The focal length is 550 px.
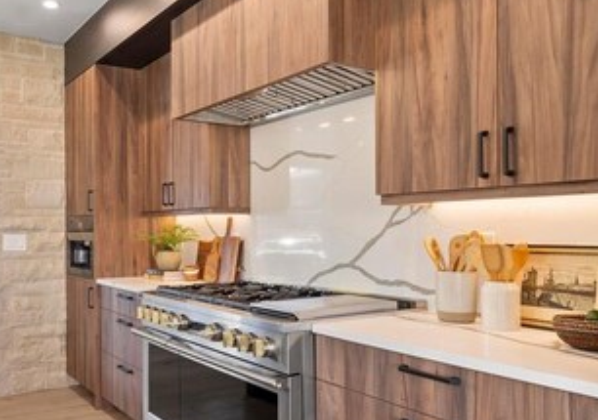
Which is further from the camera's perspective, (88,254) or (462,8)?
(88,254)

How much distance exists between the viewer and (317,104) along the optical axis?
277cm

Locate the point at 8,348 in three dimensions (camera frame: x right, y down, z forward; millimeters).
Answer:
(-2117, 1014, 3625)

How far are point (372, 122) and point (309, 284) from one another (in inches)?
32.8

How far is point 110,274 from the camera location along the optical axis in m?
3.57

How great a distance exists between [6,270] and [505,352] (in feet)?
11.0

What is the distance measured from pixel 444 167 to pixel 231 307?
942mm

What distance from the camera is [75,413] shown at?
3.34 m

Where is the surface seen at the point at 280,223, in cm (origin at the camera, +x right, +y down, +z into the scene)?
(-12, 8, 301)

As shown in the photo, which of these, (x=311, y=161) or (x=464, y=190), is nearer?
(x=464, y=190)

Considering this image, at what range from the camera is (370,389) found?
177 centimetres

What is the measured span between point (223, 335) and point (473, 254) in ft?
3.16

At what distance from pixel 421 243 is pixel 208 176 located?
1315mm

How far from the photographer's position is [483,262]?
2074 millimetres

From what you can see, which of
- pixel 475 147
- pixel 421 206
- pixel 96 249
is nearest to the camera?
pixel 475 147

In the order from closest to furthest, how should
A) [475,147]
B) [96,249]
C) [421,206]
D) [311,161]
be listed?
[475,147], [421,206], [311,161], [96,249]

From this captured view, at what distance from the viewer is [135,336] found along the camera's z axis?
3.01 metres

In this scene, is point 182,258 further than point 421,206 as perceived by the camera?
Yes

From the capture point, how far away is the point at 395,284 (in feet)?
8.01

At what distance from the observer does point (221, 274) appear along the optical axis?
10.8 feet

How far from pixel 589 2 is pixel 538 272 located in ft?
2.71

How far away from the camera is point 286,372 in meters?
1.92

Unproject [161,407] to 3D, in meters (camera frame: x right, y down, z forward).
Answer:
(-0.69, 1.00, 2.62)
